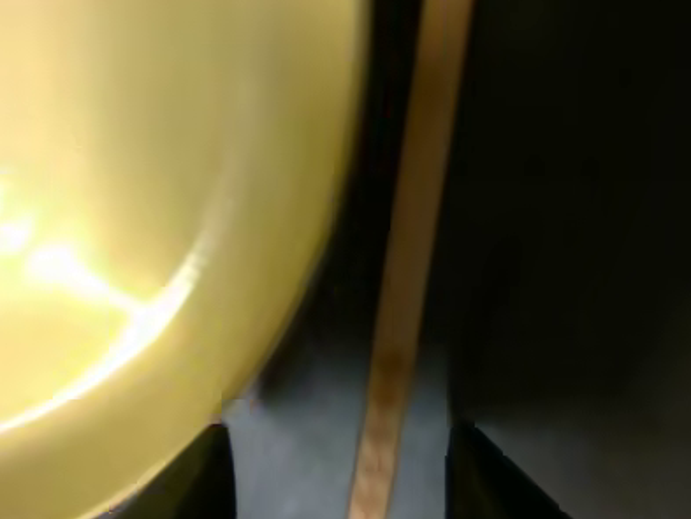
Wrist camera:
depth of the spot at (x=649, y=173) Depth: 8.8 centimetres.
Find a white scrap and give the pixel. I can't spot any white scrap.
